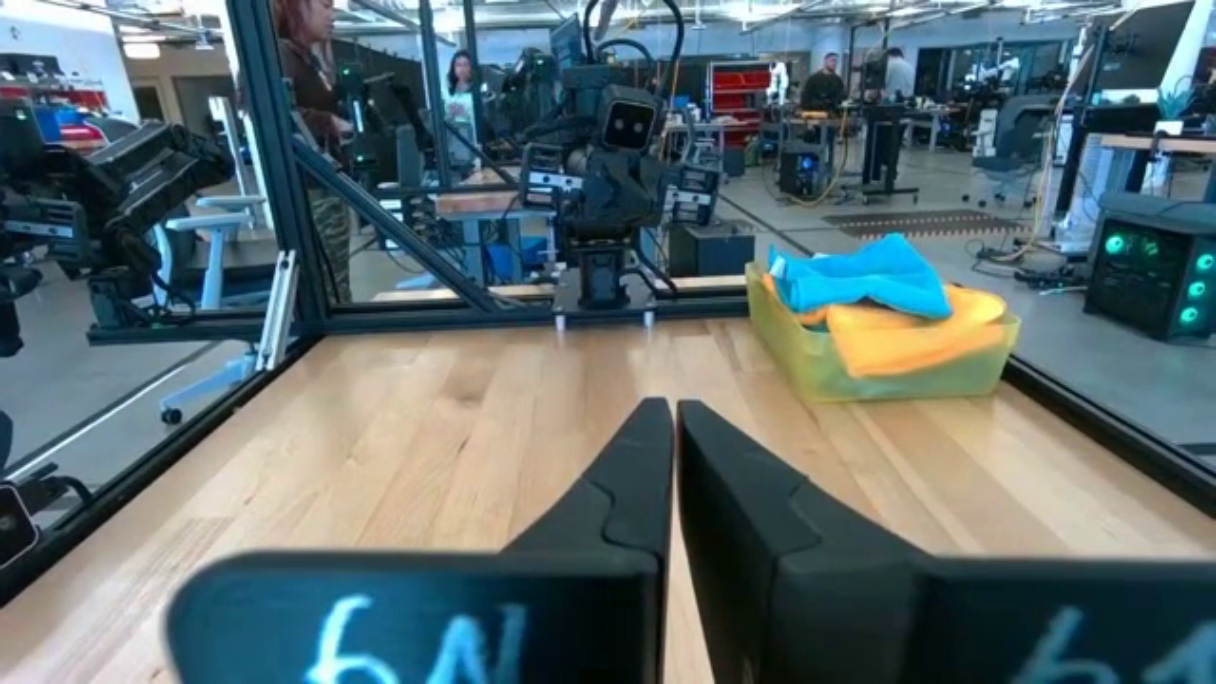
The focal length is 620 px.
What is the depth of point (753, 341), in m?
0.69
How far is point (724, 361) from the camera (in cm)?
64.5
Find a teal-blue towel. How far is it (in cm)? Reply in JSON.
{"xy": [865, 270], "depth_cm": 59.9}
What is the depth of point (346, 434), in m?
0.53
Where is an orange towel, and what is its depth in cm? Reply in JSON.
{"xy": [912, 329], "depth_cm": 54.1}
